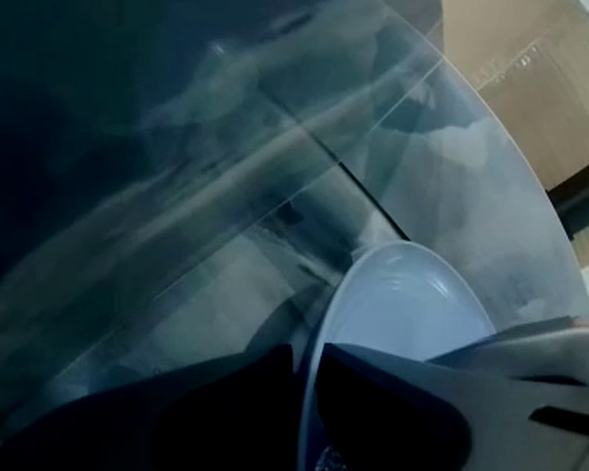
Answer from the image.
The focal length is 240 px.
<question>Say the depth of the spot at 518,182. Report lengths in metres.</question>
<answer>The depth is 0.149m.</answer>
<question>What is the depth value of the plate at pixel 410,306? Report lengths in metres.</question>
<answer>Close to 0.151m.</answer>
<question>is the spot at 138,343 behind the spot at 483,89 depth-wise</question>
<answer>No.</answer>
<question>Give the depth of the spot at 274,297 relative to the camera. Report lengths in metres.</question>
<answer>0.123m.</answer>
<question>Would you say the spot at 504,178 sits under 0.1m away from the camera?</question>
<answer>No.</answer>
